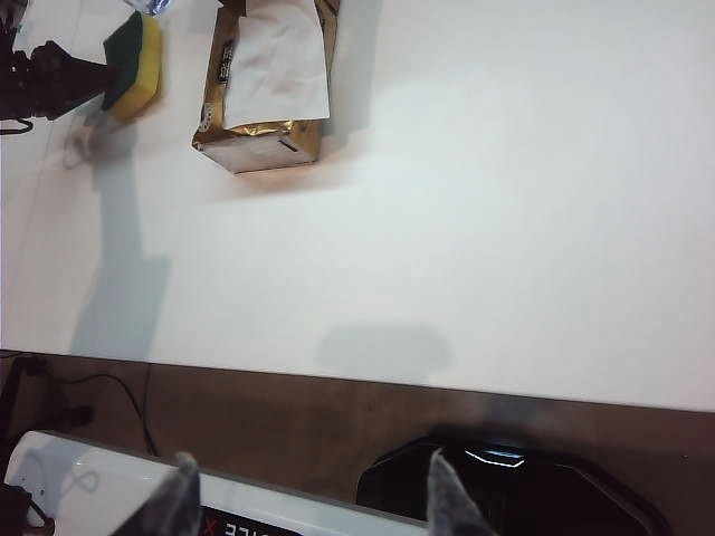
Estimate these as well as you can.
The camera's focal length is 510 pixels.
Operator: The tissue pack seen at (261, 89) vs the sponge seen at (133, 49): is the first one farther from the camera? Answer in JSON.
Robot: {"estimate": false}
Operator: whether the spot at pixel (73, 507) is farther from the viewer than the spot at pixel (536, 38)
Answer in JSON.
Robot: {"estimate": true}
Operator: Find the depth of the spot at pixel (197, 391). I need it in metres. Answer in JSON.
Robot: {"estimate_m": 1.476}
Operator: Next: the spot at pixel (254, 267) or the spot at pixel (97, 261), which is closer to the camera? Answer in JSON.
Robot: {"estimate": "spot at pixel (254, 267)"}
Operator: how far away is the spot at pixel (307, 83) from the camera in this shot
I need it in metres. Answer in JSON.
Robot: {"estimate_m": 0.391}
Operator: Tell me the distance between the sponge seen at (133, 49) and the tissue pack seen at (261, 89). I need it in metres. Answer in JSON.
Robot: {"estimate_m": 0.260}
Operator: Is the separation between the spot at pixel (615, 236) and the camera under 0.2 m? Answer in JSON.
Robot: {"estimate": false}
